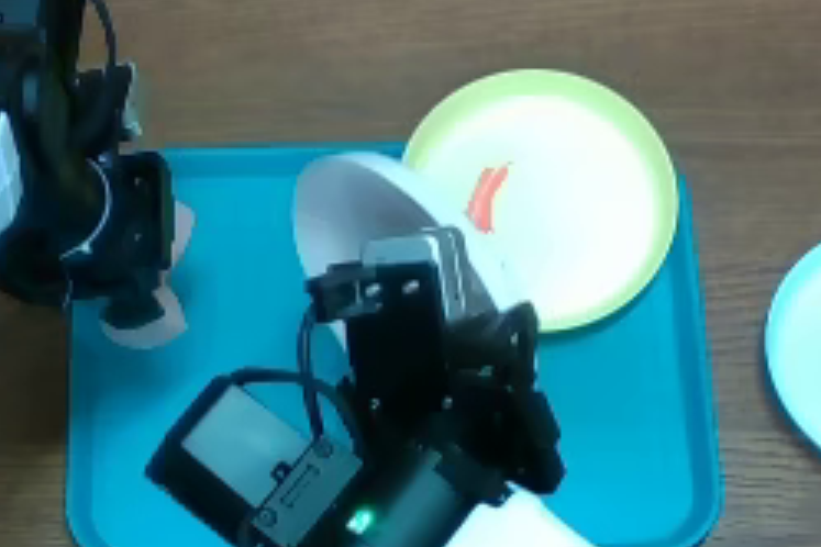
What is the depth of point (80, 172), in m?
0.753
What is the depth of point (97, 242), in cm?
78.7
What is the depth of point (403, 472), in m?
0.561
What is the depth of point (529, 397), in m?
0.661
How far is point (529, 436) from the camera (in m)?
0.664
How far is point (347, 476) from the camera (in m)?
0.615
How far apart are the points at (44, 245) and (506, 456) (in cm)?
26.6
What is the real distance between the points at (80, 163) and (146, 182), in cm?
5.7
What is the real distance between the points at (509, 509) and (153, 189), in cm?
35.1
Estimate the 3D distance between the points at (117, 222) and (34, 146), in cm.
13.1
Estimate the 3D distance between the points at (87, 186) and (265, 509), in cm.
24.1
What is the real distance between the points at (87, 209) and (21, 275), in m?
0.072
